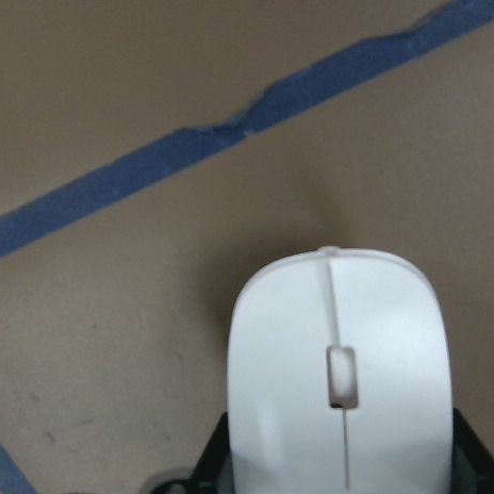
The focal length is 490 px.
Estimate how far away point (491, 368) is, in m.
0.158
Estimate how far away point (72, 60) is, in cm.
12.6
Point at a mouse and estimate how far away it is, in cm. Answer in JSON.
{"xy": [340, 404], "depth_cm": 13.5}
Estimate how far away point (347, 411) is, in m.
0.134
